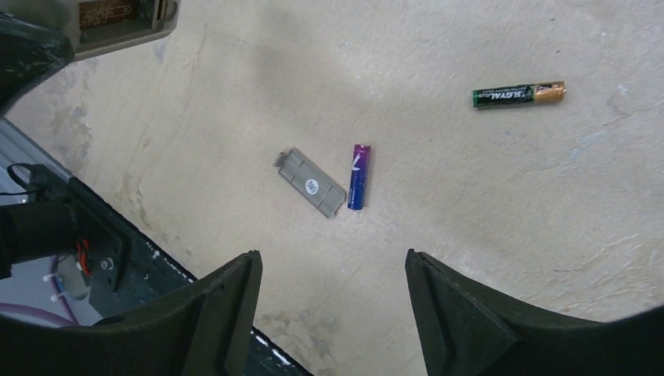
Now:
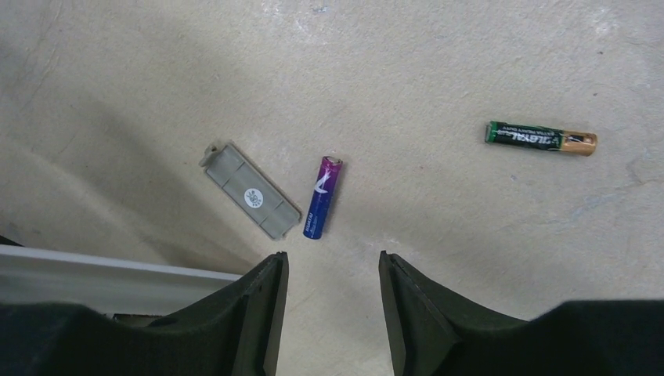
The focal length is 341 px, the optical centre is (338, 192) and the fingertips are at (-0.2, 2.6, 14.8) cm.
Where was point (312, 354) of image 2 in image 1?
[367, 323]
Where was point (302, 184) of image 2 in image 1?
[345, 170]
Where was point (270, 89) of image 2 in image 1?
[317, 105]
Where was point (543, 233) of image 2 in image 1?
[548, 177]
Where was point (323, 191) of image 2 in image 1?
[357, 168]
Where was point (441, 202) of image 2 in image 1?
[451, 165]
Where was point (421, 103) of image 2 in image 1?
[421, 90]
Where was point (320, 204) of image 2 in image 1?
[356, 179]
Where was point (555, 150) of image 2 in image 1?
[530, 100]
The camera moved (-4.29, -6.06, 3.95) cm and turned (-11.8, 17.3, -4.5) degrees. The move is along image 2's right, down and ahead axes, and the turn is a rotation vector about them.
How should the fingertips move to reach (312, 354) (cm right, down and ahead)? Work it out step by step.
Match in image 1: (367, 323)
Lens distortion: small
Without the rotation = (367, 323) rotated by (11.8, -17.3, 4.5) degrees = (256, 247)
Parallax in y = 247 - 354 = -107 px
Pixels from centre = 247 - 192 = 55 px
Depth = (focal length * move down - pixels from centre * move ahead) / parallax = (341 * (-6.06) - 55 * 3.95) / (-107) = (-2066.46 - 217.25) / (-107) = -2283.71 / (-107) = 21.3 cm
Right of the camera = (x - centre x) * depth / focal length = (312 - 338) * 21.3 / 341 = -1.6 cm
Down from the camera = (y - centre y) * depth / focal length = (354 - 192) * 21.3 / 341 = 10.1 cm
Offset = (right, down, depth) - fingertips = (-1.6, 10.1, 21.3) - (-0.2, 2.6, 14.8) = (-1.4, 7.5, 6.5) cm
Between the fingers? no
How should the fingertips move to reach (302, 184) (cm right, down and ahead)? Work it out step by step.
Match in image 1: (345, 170)
Lens distortion: small
Without the rotation = (345, 170) rotated by (11.8, -17.3, 4.5) degrees = (242, 91)
Parallax in y = 91 - 184 = -93 px
Pixels from centre = 91 - 192 = -101 px
Depth = (focal length * move down - pixels from centre * move ahead) / parallax = (341 * (-6.06) - (-101) * 3.95) / (-93) = (-2066.46 - (-398.95)) / (-93) = -1667.51 / (-93) = 17.9 cm
Right of the camera = (x - centre x) * depth / focal length = (302 - 338) * 17.9 / 341 = -1.9 cm
Down from the camera = (y - centre y) * depth / focal length = (184 - 192) * 17.9 / 341 = -0.4 cm
Offset = (right, down, depth) - fingertips = (-1.9, -0.4, 17.9) - (-0.2, 2.6, 14.8) = (-1.7, -3.0, 3.1) cm
Between the fingers? no
